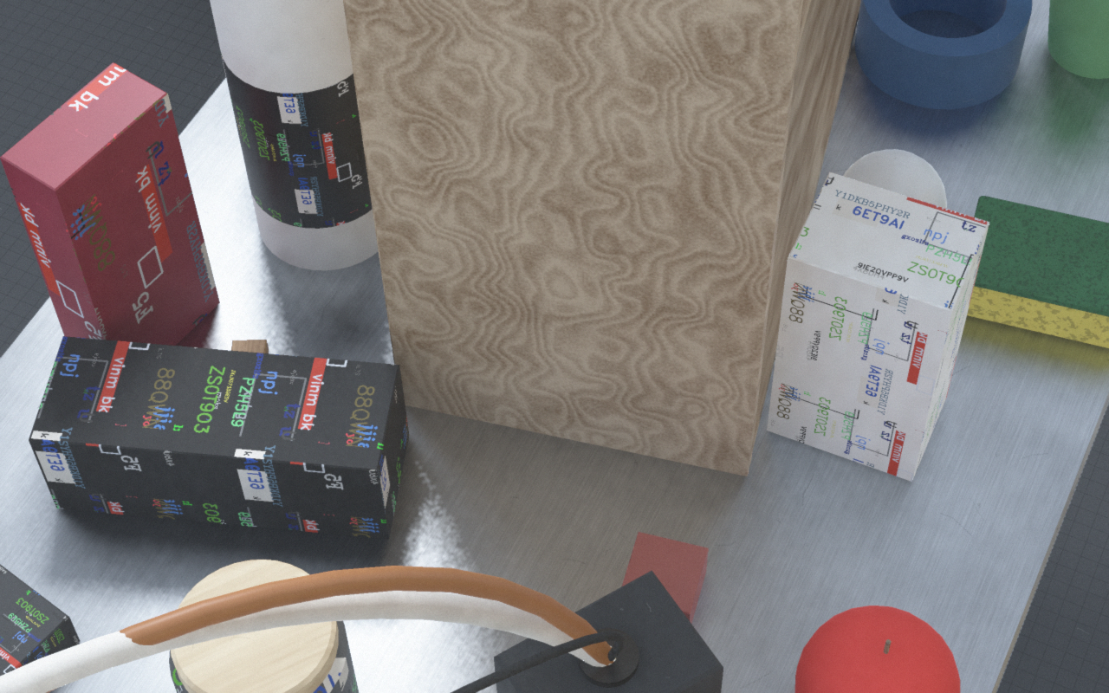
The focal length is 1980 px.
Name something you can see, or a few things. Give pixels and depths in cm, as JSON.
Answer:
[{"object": "box", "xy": [223, 437], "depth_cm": 105.2}]

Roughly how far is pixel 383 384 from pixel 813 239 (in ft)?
0.804

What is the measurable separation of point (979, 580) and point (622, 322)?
0.243 meters

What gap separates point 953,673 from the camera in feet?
3.196

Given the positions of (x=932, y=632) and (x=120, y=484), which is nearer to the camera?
(x=932, y=632)

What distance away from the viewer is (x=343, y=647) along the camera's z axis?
942mm

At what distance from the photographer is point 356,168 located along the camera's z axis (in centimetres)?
114.9

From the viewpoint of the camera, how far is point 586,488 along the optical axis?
111.2 cm

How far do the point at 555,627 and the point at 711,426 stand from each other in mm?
209

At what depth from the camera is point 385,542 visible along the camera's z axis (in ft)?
3.586

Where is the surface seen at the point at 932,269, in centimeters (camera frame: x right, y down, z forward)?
(19.1, -3.9, 100.0)

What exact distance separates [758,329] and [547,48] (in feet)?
0.672

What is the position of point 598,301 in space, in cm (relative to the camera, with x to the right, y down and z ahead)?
(2.3, -2.3, 102.2)

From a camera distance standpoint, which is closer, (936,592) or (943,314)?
(943,314)

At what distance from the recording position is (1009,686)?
1.709 metres

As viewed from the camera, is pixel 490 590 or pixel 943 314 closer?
pixel 490 590

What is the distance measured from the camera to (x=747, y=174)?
36.06 inches

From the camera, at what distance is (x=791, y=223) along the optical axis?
121.0cm
